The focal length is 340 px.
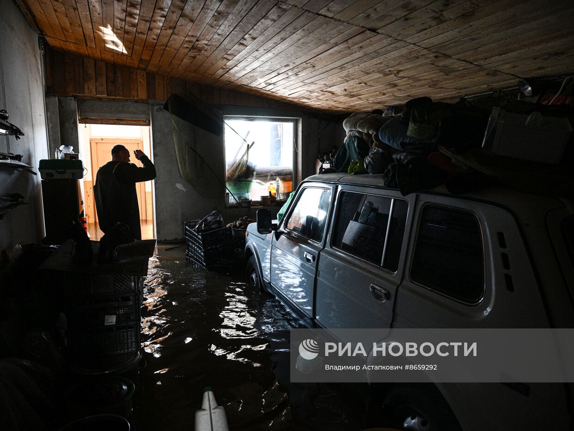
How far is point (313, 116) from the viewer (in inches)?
377

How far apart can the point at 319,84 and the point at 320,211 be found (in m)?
4.42

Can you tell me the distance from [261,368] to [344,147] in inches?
89.1

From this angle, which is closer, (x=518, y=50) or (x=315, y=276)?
(x=315, y=276)

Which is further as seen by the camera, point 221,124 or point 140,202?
point 140,202

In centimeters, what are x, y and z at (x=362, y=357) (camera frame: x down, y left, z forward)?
(98, -52, 235)

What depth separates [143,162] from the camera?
5.70 metres

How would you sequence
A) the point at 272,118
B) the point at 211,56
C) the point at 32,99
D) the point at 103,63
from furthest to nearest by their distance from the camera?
the point at 272,118 > the point at 103,63 > the point at 211,56 > the point at 32,99

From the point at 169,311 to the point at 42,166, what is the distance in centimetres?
258

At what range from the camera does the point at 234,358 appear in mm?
3335

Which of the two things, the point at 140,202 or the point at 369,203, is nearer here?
the point at 369,203

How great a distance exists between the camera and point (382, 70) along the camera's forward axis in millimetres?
5369

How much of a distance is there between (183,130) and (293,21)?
4.69 meters

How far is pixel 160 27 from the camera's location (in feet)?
16.5

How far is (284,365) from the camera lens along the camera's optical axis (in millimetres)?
3229

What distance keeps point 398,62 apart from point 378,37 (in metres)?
0.83

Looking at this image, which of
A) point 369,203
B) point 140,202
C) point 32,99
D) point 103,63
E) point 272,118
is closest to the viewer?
point 369,203

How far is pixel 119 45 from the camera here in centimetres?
614

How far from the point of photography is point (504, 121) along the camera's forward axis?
1672 mm

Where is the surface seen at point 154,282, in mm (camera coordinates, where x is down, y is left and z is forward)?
(1090, 2147, 5544)

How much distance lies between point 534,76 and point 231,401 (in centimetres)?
555

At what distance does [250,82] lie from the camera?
759cm

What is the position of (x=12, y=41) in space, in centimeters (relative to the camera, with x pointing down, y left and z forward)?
(-207, 326, 409)
